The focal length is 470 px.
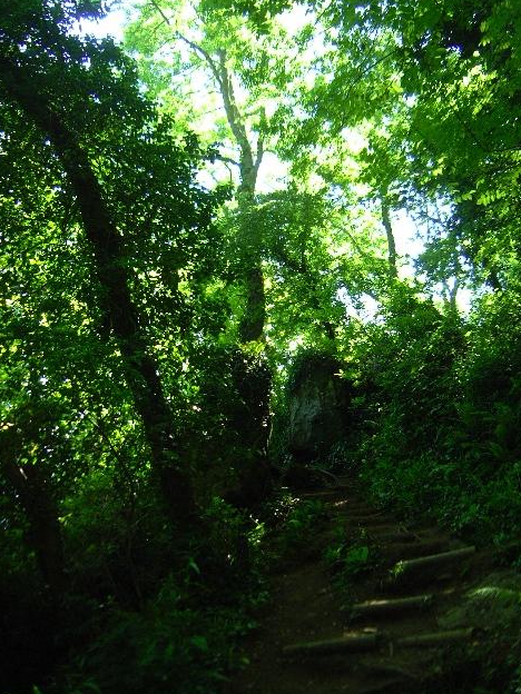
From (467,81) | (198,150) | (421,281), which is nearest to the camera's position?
(467,81)

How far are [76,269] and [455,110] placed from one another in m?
5.45

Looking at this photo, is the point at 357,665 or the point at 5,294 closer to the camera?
the point at 357,665

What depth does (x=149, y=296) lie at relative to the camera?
717cm

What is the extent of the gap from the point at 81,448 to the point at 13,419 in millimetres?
842

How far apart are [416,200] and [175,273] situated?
8.71 meters

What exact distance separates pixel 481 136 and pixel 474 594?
5.08 meters

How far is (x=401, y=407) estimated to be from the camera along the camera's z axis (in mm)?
10393

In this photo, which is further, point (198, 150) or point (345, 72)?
point (198, 150)

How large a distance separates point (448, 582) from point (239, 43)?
30.4ft

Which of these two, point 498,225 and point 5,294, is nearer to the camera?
point 5,294

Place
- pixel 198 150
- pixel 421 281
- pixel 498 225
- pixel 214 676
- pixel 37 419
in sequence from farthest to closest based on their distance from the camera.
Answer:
pixel 421 281 > pixel 498 225 > pixel 198 150 > pixel 37 419 > pixel 214 676

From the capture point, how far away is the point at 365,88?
5.93 m

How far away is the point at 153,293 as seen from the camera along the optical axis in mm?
7318

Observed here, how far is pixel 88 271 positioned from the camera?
683 cm

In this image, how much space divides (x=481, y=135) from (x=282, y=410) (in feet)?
38.9

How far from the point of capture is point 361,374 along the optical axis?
45.2ft

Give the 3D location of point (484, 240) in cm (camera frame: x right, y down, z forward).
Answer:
(491, -233, 1018)

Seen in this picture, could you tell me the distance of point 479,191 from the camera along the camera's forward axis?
7170 mm

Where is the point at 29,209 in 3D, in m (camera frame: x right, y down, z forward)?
(-3.49, -2.08, 7.03)

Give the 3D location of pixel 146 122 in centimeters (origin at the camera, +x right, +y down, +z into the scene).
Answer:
(-190, -374, 773)

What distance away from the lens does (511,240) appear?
1051 centimetres

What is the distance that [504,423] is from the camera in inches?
285
